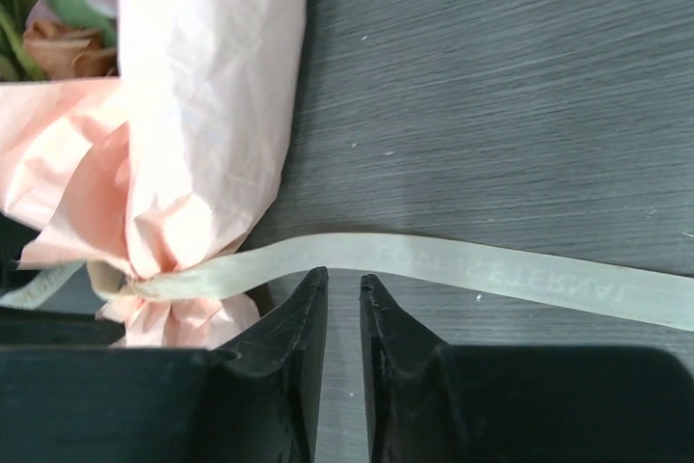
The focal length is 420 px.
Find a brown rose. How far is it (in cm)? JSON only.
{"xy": [67, 52], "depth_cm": 22.1}
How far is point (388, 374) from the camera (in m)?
0.079
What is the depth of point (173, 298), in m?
0.225
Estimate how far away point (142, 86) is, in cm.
18.3
